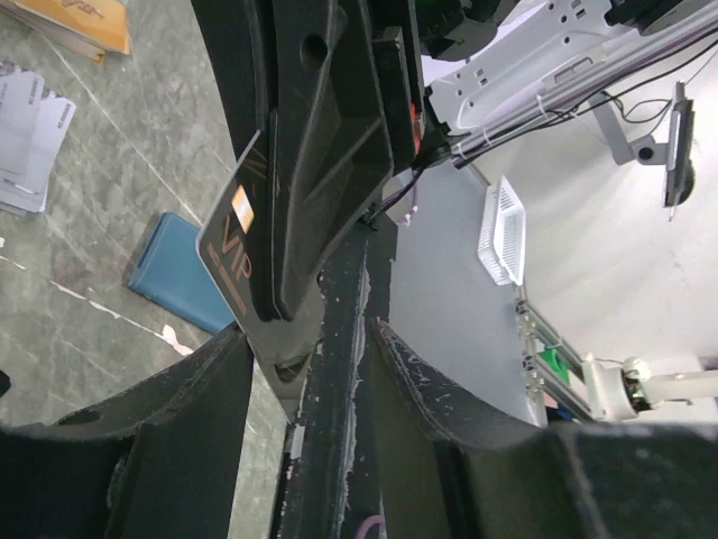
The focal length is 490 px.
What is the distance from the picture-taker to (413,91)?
7.20 inches

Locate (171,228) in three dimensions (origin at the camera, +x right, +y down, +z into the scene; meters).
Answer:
(-0.149, -0.032, 0.376)

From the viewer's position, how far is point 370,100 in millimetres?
172

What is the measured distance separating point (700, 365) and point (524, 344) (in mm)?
1838

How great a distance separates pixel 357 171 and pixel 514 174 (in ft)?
3.896

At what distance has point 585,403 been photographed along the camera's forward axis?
101.9cm

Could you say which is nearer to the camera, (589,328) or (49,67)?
(49,67)

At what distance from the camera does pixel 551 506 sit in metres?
0.036

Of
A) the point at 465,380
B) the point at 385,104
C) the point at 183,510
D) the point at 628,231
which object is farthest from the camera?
the point at 628,231

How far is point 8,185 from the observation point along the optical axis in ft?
0.960

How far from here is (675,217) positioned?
1417mm

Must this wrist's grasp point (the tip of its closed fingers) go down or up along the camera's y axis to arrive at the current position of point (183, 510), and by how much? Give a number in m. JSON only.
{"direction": "down", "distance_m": 0.020}

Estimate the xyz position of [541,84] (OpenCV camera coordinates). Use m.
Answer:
(0.320, -0.326, 0.871)

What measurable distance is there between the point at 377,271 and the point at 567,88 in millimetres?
526

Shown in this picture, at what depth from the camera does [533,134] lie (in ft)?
3.843

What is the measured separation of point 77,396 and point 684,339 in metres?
2.338

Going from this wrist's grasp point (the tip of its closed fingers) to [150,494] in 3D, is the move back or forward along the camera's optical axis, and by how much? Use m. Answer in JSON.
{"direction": "back", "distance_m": 0.087}

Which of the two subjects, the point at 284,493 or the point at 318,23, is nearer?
the point at 318,23

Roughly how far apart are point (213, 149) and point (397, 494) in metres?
0.438

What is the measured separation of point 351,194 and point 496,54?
42.0 centimetres

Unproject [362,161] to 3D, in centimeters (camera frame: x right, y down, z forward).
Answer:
(0.1, -4.2, 18.8)

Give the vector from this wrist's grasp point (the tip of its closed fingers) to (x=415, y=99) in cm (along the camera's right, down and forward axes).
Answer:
(3.6, -8.3, 3.7)

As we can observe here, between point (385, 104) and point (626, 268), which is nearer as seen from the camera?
point (385, 104)

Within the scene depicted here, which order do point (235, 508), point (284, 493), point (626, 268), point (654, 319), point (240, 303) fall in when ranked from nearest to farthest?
1. point (240, 303)
2. point (235, 508)
3. point (284, 493)
4. point (626, 268)
5. point (654, 319)

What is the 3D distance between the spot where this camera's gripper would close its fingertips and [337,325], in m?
0.370

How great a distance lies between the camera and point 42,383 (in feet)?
0.923

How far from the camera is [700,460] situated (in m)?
0.033
